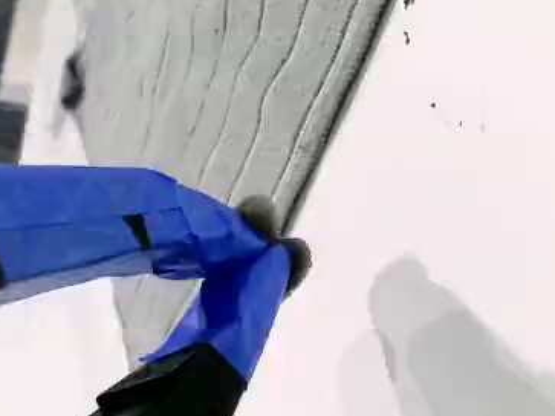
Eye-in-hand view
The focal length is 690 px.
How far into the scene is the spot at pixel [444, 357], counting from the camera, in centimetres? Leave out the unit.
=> 14.2
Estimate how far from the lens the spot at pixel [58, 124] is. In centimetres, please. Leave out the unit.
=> 59.7
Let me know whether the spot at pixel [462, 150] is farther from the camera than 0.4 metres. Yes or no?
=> No.
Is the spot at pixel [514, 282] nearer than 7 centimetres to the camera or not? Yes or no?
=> No.
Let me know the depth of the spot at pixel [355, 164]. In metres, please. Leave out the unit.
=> 0.178
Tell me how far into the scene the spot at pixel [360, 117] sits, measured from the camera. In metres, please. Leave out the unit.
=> 0.178
